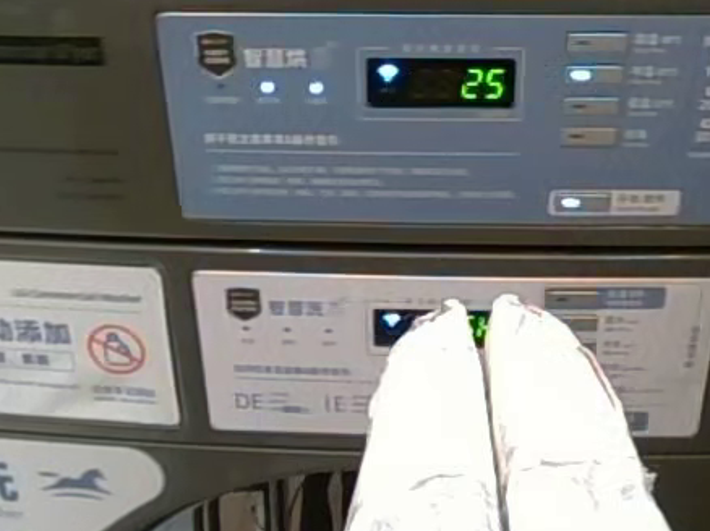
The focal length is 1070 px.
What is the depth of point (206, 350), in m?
0.596
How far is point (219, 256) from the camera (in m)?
0.562
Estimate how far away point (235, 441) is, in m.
0.633
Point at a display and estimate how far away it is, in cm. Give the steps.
Location: (440, 81)
Edge pixels: (367, 83), (514, 83)
Size in pixels = 514 − 367 = 147 px
Real size ≈ 6.9 cm
Depth = focal length × real size / size in pixels = 1070 × 6.9 / 147 = 50.2 cm
